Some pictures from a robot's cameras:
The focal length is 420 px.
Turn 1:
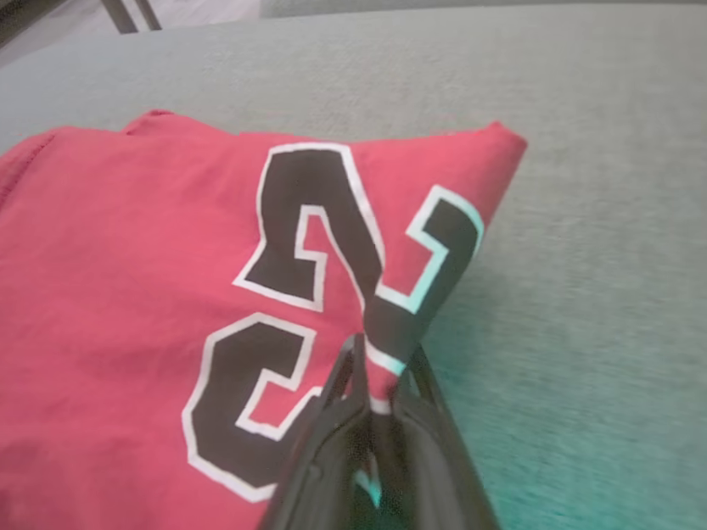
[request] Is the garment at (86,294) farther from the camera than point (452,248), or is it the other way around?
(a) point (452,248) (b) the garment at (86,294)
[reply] b
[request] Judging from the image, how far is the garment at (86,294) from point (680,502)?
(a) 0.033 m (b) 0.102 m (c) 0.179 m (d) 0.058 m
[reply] c
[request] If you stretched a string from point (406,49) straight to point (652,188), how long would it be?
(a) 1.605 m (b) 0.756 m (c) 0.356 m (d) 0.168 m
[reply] d
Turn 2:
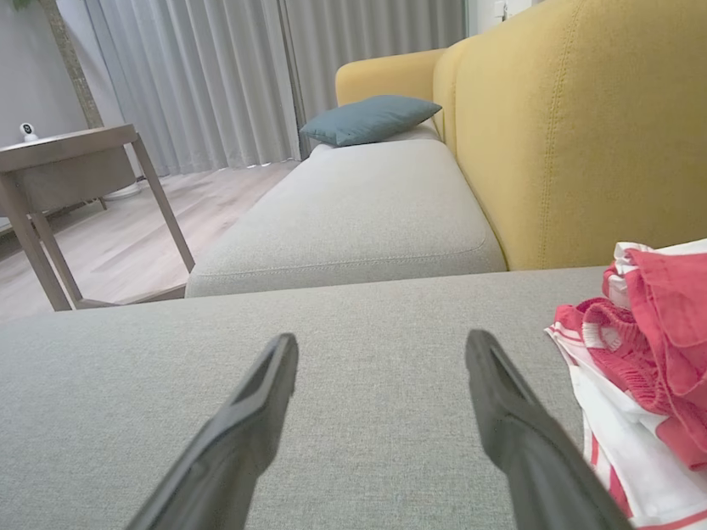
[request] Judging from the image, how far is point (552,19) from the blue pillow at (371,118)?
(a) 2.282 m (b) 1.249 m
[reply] b
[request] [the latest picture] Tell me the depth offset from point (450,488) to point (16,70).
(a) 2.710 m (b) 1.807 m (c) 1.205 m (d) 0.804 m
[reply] a
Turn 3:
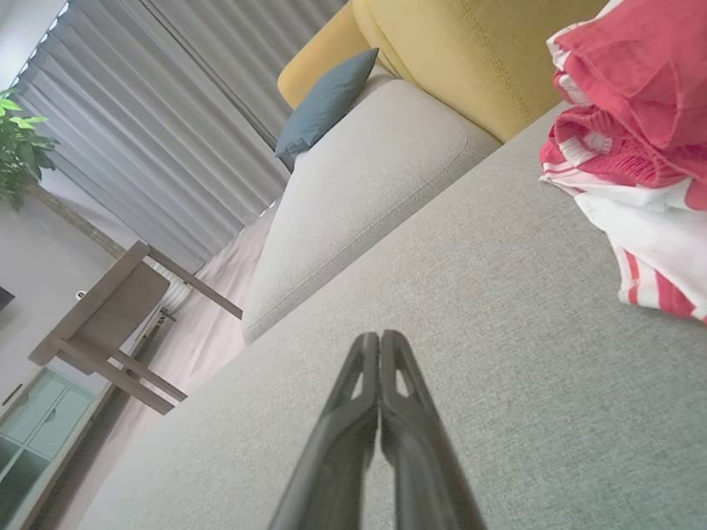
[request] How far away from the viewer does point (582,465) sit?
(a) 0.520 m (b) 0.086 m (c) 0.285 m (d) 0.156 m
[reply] d
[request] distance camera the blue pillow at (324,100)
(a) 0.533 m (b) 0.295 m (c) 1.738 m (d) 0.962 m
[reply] c
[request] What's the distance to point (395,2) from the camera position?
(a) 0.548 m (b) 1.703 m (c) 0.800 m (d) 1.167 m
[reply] c
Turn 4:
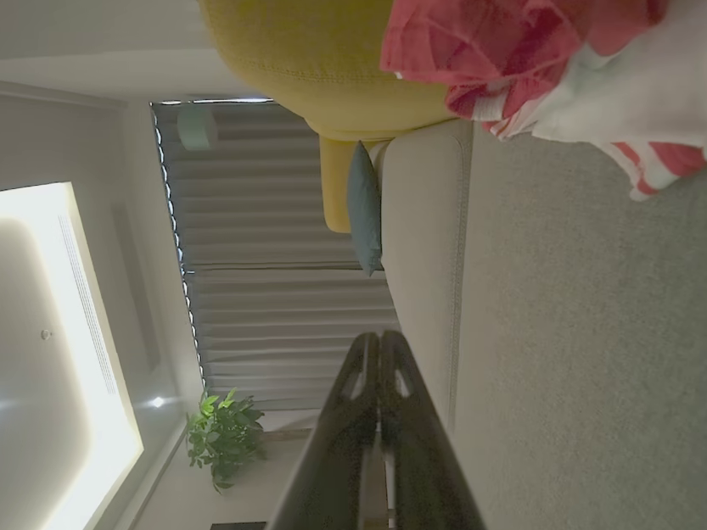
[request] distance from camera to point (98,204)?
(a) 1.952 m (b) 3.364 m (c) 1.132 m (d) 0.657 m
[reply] b
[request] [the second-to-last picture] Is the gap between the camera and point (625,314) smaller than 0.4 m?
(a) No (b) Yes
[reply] b
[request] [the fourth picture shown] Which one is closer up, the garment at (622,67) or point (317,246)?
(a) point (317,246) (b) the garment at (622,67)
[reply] b
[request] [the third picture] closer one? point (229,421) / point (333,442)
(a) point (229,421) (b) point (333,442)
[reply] b
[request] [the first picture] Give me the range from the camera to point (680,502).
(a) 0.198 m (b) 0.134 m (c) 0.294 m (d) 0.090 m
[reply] d
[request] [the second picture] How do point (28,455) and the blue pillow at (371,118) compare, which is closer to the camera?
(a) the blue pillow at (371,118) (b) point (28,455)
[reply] b
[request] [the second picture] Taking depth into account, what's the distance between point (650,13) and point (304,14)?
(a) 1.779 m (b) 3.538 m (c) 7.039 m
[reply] b
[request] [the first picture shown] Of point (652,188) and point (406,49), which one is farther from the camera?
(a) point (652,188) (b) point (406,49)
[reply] b
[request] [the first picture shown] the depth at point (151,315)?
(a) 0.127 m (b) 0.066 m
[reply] a
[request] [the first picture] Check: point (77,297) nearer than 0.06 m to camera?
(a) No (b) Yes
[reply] a
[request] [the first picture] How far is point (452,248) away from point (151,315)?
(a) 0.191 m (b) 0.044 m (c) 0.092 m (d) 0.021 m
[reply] c
